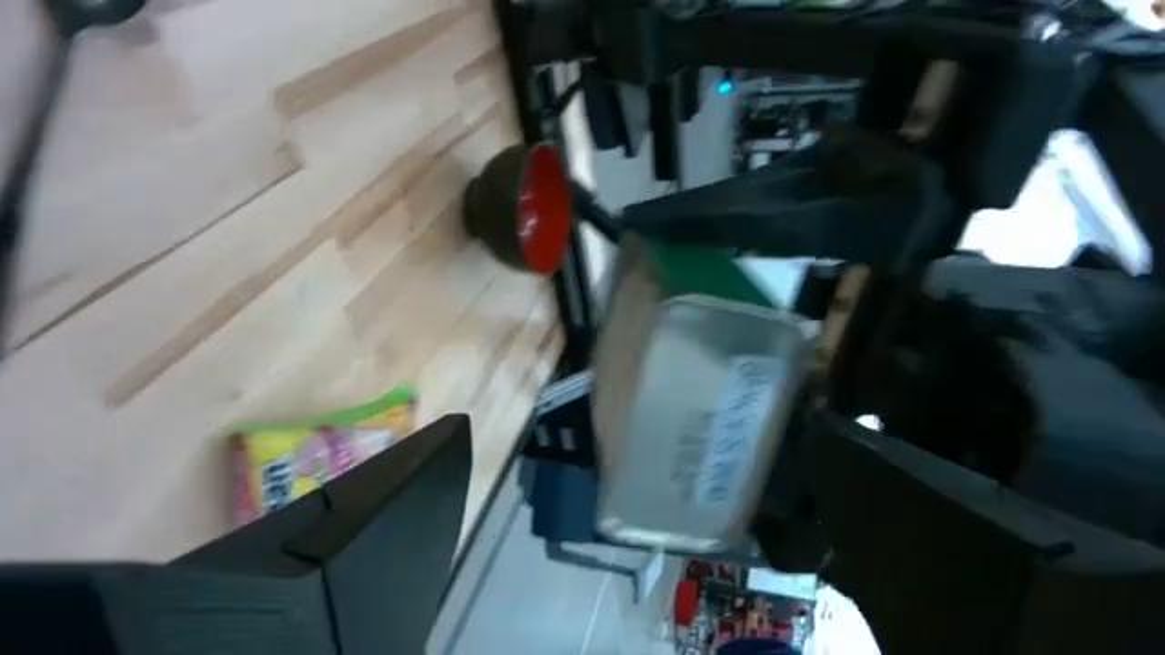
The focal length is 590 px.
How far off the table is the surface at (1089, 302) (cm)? about 36.3 centimeters
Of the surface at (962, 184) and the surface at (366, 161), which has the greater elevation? the surface at (962, 184)
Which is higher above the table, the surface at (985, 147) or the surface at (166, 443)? the surface at (985, 147)
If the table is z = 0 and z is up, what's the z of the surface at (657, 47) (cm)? about 14.5 centimeters
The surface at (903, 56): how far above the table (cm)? about 29.7 centimeters
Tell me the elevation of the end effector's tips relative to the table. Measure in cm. about 24.6 centimeters
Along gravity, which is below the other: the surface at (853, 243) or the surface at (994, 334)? the surface at (853, 243)
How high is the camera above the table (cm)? about 26.9 centimeters
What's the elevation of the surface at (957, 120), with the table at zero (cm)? about 30.9 centimeters
